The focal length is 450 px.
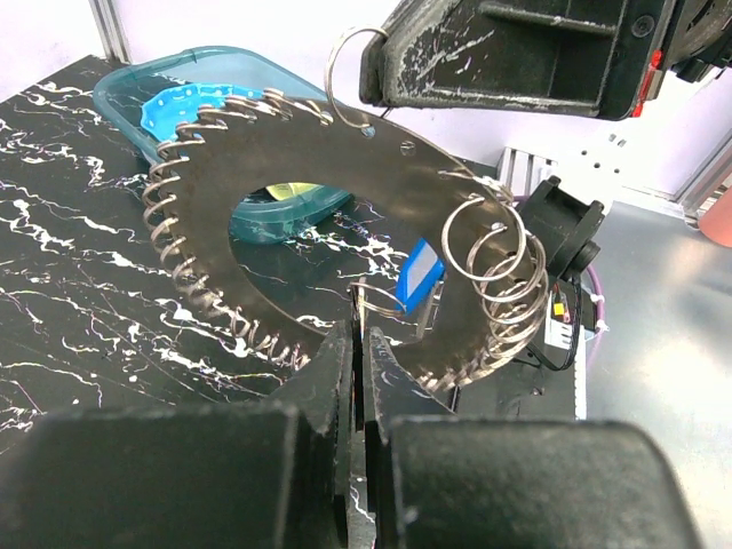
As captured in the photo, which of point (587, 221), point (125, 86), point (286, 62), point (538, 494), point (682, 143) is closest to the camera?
point (538, 494)

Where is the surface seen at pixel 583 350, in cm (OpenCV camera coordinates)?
(24.3, 8.1, 49.8)

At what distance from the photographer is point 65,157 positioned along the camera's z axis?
599 millimetres

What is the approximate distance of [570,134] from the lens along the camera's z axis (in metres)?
0.702

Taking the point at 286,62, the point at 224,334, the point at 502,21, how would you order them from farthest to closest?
the point at 286,62 → the point at 224,334 → the point at 502,21

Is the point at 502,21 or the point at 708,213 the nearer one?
the point at 502,21

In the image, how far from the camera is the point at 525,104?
127 mm

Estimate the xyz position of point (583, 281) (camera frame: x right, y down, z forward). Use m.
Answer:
(0.276, 0.004, 0.566)

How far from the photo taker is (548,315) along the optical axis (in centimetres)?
52.7

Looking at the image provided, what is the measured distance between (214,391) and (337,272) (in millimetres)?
192

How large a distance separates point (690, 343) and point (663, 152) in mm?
307

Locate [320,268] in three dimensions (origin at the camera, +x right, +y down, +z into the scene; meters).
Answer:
(-0.055, -0.012, 0.528)

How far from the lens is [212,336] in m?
0.454

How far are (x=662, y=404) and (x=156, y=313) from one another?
0.542 metres

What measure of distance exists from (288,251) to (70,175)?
1.029ft

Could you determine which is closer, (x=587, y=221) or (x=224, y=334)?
(x=587, y=221)

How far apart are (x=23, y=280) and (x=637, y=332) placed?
692mm

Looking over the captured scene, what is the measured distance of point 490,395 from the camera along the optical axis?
0.447 m

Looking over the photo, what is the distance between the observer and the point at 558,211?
426mm

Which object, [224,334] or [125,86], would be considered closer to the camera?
[224,334]

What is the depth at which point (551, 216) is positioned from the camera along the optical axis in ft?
1.391

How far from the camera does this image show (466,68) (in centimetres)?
11.3

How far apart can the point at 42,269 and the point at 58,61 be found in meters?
0.463
